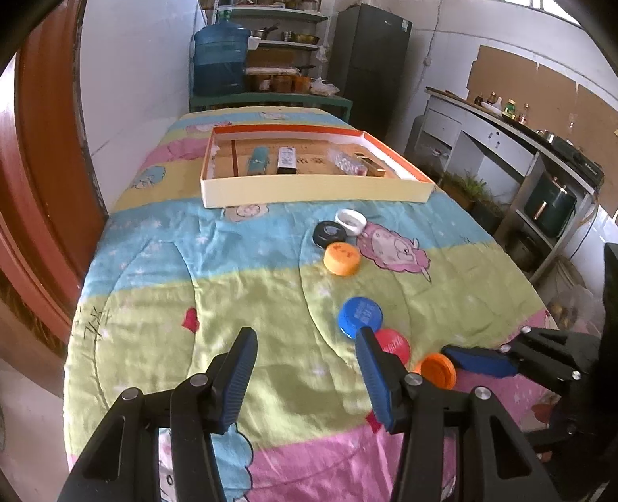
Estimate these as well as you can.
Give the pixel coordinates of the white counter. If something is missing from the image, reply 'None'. (489, 127)
